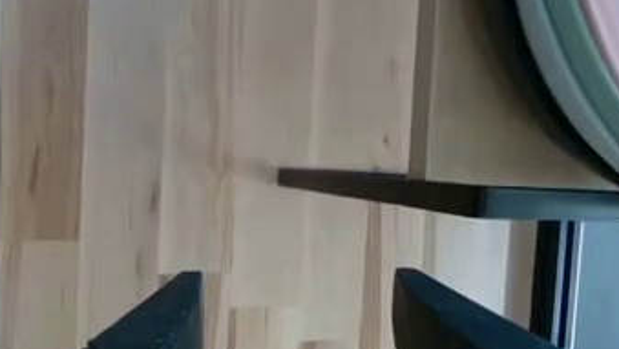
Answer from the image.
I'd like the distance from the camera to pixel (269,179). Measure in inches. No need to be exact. 14 in.
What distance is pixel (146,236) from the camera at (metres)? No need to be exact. 0.33 m.
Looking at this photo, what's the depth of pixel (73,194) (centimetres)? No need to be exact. 31 cm.
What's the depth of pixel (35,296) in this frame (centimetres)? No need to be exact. 30 cm.
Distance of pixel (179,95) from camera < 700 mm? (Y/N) Y.
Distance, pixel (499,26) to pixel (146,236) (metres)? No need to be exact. 0.21 m.
